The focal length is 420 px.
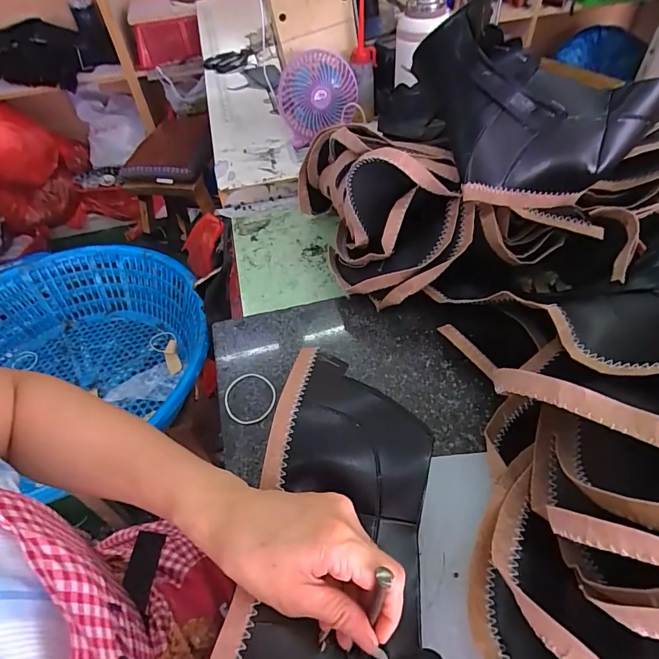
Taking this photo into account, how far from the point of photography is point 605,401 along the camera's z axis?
0.240m

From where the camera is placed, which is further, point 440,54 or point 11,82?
point 11,82

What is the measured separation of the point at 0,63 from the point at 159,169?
627 mm

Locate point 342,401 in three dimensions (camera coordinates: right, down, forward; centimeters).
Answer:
(1.2, 6.4, 37.5)

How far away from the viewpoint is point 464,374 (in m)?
0.423

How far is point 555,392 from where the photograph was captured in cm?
25.3

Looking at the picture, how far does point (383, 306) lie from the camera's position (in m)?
0.465

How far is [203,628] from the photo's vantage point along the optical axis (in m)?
0.347

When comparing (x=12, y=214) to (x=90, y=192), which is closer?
(x=12, y=214)

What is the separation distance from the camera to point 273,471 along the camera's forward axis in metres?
0.329

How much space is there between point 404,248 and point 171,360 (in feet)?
1.786

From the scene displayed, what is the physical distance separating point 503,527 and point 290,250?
43.5 cm

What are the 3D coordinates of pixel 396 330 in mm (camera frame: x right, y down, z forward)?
(75, 2, 469)

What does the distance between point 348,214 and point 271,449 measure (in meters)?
0.290

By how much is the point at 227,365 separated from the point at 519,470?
0.954ft

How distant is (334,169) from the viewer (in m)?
0.522

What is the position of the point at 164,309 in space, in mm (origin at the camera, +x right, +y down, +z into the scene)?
(-341, -41, 872)

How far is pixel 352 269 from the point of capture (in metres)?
0.502

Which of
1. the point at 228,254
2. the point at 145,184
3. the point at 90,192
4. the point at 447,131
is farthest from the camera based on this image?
the point at 90,192

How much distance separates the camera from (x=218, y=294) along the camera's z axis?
65.6 centimetres

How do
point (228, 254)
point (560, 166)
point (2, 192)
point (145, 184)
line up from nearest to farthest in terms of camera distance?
point (560, 166), point (228, 254), point (145, 184), point (2, 192)

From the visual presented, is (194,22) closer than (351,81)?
No

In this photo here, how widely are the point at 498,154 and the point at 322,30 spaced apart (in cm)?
38.8
